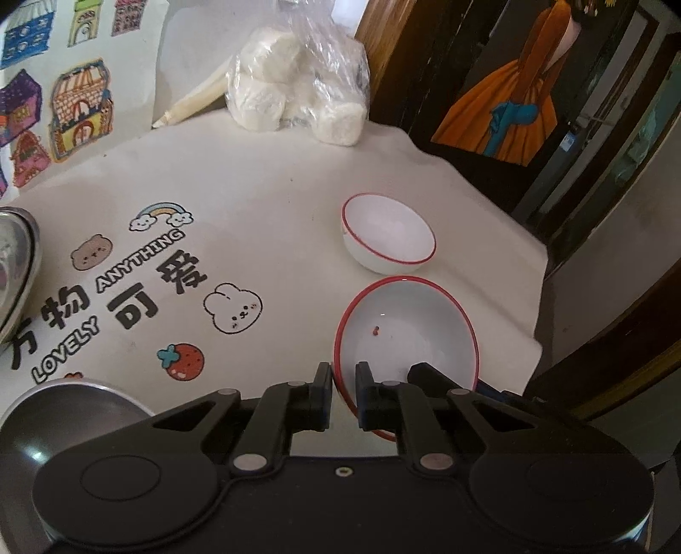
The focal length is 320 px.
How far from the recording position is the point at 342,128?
1.258 feet

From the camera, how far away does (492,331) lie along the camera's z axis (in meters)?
0.282

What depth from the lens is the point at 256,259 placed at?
9.85 inches

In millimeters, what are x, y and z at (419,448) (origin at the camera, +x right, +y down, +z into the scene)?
(17, 34, 64)

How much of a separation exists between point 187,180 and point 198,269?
119 millimetres

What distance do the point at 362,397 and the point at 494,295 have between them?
0.267 metres

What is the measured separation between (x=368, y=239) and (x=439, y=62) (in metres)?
0.597

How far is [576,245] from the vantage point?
140.4 centimetres

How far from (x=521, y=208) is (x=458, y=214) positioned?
143.6cm

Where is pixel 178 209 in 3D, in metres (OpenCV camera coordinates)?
(-0.150, -0.077, 0.255)

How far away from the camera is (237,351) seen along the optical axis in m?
0.199

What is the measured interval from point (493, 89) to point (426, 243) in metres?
0.759

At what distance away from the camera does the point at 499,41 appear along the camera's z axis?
55.3 centimetres

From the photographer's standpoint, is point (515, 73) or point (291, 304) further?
point (515, 73)

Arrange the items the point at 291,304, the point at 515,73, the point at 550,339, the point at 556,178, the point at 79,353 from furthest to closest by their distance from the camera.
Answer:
the point at 556,178, the point at 550,339, the point at 515,73, the point at 291,304, the point at 79,353

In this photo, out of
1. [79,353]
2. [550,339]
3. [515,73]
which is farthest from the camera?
[550,339]

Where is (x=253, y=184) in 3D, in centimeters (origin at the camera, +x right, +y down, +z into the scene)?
(-9.4, -11.3, 30.6)

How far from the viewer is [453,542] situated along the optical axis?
3.7 cm

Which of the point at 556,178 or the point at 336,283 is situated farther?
the point at 556,178

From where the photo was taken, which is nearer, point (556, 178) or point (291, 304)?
point (291, 304)

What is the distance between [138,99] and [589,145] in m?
2.509

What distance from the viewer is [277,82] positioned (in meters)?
0.326

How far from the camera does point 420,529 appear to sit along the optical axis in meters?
0.041
